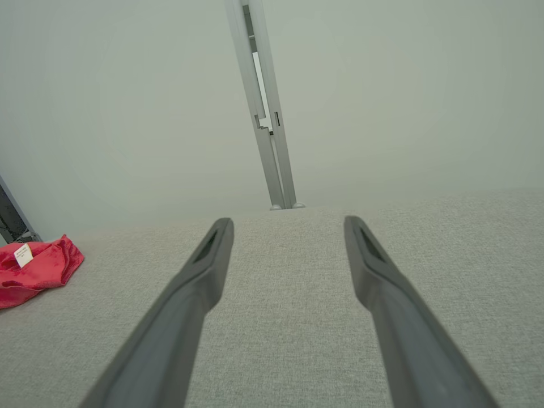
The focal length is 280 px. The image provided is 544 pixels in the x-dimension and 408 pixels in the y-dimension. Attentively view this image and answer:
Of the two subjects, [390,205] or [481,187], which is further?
[481,187]

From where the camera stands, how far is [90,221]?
0.991m

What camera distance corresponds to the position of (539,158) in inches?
24.70

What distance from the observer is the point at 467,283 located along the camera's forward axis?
26.7cm

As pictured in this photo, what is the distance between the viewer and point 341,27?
598 millimetres

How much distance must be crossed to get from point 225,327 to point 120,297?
0.162 metres

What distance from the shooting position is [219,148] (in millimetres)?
776

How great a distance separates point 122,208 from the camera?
36.91 inches

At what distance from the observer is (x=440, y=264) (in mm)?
296

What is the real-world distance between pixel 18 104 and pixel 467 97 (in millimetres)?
1224

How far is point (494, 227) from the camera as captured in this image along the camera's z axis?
0.337 metres

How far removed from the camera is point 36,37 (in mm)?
736

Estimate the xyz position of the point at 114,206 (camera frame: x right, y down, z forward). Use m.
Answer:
(-0.522, 0.008, 0.939)

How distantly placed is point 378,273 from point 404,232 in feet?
1.024

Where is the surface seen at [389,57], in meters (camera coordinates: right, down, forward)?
(0.257, -0.322, 0.605)

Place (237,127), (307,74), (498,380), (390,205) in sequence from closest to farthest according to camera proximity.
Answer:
(498,380), (390,205), (307,74), (237,127)

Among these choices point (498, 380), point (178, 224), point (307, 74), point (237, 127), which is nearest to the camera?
point (498, 380)

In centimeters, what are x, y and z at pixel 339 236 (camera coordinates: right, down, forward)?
(9.2, 4.4, 38.0)

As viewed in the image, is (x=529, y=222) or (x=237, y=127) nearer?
(x=529, y=222)

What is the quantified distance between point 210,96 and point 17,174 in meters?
0.779

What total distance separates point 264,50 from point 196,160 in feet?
1.134

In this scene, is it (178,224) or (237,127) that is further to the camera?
(237,127)

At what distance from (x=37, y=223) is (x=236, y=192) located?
2.654ft
